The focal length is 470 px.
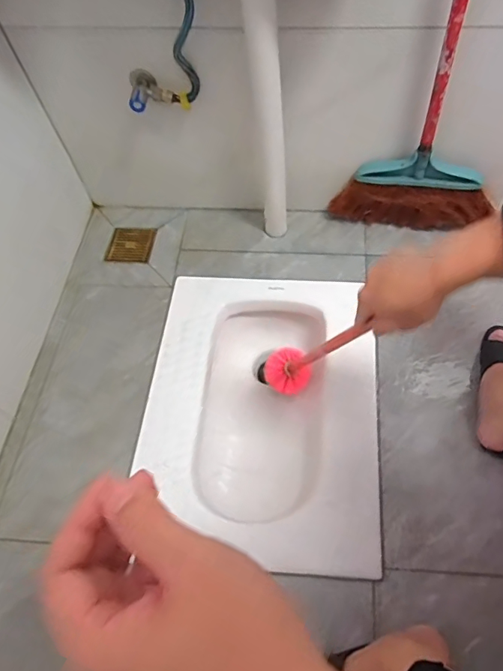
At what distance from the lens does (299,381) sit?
95.7cm

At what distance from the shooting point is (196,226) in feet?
3.57

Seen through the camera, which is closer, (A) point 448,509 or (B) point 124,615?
(B) point 124,615

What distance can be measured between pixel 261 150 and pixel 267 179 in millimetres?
71

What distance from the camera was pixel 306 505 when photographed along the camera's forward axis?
2.457ft

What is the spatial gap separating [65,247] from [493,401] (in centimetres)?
88.3

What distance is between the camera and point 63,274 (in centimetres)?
101.1

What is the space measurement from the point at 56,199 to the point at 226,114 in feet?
1.29

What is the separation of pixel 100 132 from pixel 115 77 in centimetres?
13.3

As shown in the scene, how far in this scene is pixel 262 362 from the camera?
1.07m

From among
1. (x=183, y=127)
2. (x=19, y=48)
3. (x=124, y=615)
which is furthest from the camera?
(x=183, y=127)

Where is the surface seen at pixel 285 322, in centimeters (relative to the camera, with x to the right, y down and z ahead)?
(8.0, -2.8, 105.9)

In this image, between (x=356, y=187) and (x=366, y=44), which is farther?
(x=356, y=187)

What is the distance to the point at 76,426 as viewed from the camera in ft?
2.85

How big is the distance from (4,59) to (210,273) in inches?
19.98

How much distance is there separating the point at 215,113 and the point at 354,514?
2.512 feet

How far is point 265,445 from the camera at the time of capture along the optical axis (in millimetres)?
963

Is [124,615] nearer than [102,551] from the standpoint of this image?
Yes

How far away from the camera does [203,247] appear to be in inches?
41.37

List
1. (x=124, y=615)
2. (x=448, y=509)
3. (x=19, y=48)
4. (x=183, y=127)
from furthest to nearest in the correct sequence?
(x=183, y=127) → (x=19, y=48) → (x=448, y=509) → (x=124, y=615)

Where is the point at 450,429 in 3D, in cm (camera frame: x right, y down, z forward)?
(34.7, 16.5, 79.3)

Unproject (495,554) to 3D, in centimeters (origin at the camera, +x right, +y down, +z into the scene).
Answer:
(36.6, 32.8, 68.1)

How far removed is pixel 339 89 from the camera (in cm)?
80.7
